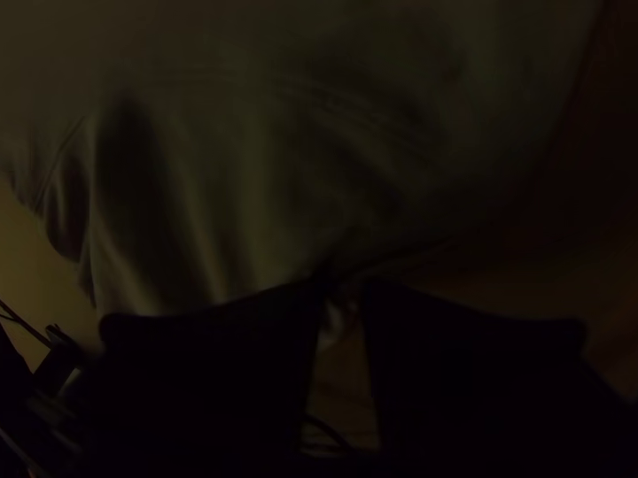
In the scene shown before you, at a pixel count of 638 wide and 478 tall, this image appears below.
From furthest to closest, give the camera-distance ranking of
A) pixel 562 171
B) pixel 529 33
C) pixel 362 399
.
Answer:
pixel 362 399, pixel 562 171, pixel 529 33

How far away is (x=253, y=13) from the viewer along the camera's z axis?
2.92 inches

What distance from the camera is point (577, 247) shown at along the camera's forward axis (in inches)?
3.95

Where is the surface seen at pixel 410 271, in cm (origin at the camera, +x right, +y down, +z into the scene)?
(3.1, 1.1, 10.0)

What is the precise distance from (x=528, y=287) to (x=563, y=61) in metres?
0.096

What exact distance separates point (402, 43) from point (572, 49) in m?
0.066

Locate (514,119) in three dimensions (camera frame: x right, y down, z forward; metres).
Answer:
(0.065, -0.038, 0.080)

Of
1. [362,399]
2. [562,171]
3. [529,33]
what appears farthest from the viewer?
[362,399]

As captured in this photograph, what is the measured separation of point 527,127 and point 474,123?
0.021 m

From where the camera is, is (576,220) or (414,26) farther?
(576,220)

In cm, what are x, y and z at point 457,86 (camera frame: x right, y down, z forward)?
(4.3, -4.7, 7.9)

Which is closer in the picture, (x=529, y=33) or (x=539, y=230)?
(x=529, y=33)

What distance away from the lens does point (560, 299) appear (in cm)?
11.5

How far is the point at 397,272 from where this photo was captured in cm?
10.0

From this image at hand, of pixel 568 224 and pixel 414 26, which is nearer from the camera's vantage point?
pixel 414 26

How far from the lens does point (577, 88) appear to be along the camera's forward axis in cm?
6.9

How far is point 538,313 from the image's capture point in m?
0.120

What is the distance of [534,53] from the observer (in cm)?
6.7

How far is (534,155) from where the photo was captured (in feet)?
0.278

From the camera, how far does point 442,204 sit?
0.093 metres

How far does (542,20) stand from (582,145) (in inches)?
1.97

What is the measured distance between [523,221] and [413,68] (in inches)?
2.78
